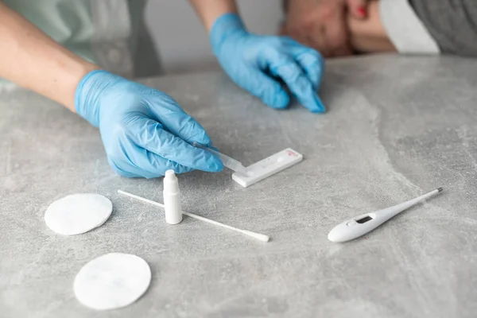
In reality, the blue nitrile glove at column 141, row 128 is 3.3 inches wide.
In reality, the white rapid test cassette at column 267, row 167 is 0.7 inches wide.
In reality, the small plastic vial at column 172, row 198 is 0.5 inches wide.
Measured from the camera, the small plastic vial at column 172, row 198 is 25.2 inches away.
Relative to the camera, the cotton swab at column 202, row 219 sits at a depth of 26.0 inches.
